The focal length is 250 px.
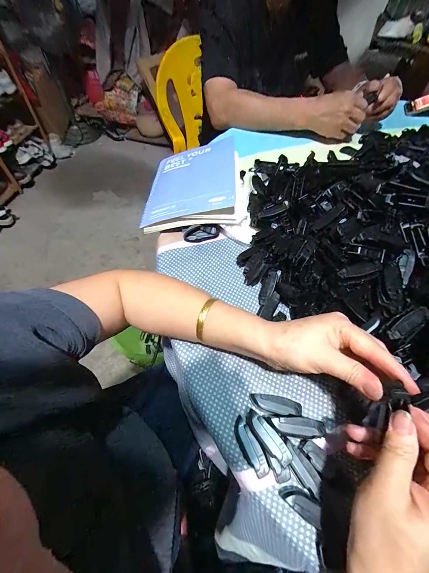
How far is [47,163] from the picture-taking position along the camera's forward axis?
203.6cm

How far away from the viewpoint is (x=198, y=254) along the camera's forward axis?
0.406 meters

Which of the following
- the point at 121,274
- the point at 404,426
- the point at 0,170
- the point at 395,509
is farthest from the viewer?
the point at 0,170

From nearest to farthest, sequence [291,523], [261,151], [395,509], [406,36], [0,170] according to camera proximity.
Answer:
[395,509]
[291,523]
[261,151]
[406,36]
[0,170]

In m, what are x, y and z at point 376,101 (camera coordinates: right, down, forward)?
(0.373, -0.425, 0.572)

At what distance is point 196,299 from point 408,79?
2.203m

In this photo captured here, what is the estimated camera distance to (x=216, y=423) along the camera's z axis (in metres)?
0.274

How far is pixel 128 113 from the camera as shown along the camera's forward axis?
2286 millimetres

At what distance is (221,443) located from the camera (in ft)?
0.871

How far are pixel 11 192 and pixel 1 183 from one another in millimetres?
157

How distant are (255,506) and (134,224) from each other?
181.1cm

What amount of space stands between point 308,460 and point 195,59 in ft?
4.883

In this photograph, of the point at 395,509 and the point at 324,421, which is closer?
the point at 395,509

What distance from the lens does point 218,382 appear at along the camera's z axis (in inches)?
11.65

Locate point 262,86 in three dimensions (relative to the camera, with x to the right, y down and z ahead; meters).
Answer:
(0.168, -0.703, 0.872)

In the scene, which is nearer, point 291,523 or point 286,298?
point 291,523

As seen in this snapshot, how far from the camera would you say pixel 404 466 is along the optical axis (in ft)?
0.554

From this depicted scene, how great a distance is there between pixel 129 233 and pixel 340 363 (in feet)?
5.206

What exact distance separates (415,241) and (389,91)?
517mm

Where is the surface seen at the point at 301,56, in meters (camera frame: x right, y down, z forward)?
(0.281, -0.747, 0.804)

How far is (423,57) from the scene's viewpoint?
1.471 metres

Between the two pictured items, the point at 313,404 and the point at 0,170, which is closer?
the point at 313,404

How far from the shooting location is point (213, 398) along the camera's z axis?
0.935 feet
